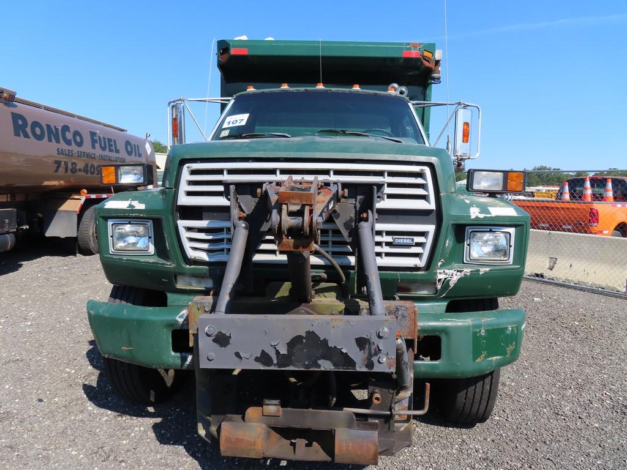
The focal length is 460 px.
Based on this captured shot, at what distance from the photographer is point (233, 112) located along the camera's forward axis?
420 cm

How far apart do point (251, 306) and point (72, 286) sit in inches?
210

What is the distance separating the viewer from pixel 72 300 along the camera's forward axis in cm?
597

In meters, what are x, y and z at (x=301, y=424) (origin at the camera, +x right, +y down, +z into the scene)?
(-0.06, 0.95, 2.28)

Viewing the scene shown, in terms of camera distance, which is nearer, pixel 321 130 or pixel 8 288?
pixel 321 130

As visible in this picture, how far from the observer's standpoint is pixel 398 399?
2.34 metres

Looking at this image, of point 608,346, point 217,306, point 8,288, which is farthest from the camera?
point 8,288

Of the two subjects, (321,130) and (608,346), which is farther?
(608,346)

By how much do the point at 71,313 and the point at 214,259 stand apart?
3.62 metres

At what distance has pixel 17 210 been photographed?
323 inches

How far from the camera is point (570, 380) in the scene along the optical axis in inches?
150

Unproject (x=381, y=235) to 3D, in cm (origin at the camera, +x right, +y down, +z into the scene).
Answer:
(39, 1, 260)

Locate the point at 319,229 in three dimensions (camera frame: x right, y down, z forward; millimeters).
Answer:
(26, -24, 2059)

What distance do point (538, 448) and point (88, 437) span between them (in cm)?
281

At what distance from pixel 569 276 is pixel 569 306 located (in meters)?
1.75

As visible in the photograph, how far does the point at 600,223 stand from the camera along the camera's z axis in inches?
349

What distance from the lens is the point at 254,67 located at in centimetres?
577

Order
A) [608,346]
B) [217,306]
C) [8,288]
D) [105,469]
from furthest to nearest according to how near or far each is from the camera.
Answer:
[8,288], [608,346], [105,469], [217,306]

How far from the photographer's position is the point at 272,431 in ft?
7.61

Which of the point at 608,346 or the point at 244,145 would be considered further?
the point at 608,346

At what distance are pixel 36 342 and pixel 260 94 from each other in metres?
3.24

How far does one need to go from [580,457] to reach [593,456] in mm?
81

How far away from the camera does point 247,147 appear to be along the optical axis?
2648 millimetres
